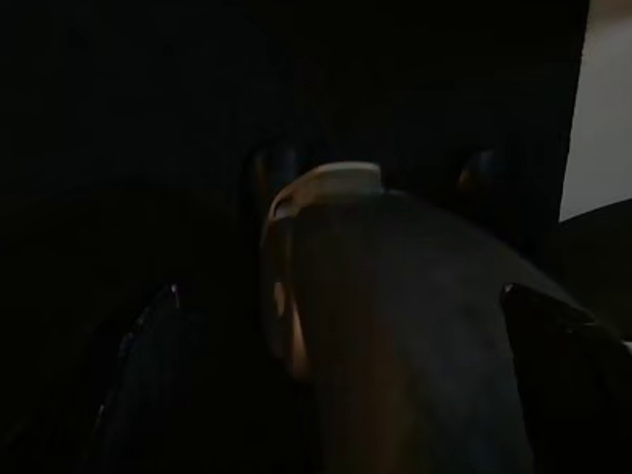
1. How far is the spot at pixel 623,267 from me, looking through this camera (inches)?
14.3 inches
2. Would you say the spot at pixel 35,170 lies more than 10 inches from where the camera is?
yes
3. How far into the scene is the spot at pixel 400,127, counting from the camera (inches)?
24.7 inches
4. What distance separates the spot at pixel 623,267 from the spot at pixel 563,377 (inches)?
12.1 inches
5. Which sits further from the lens, the spot at pixel 563,377 or the spot at pixel 375,123?
the spot at pixel 375,123
6. Tell me the distance from the viewpoint to the spot at pixel 629,47. Answer in inches.
26.8 inches
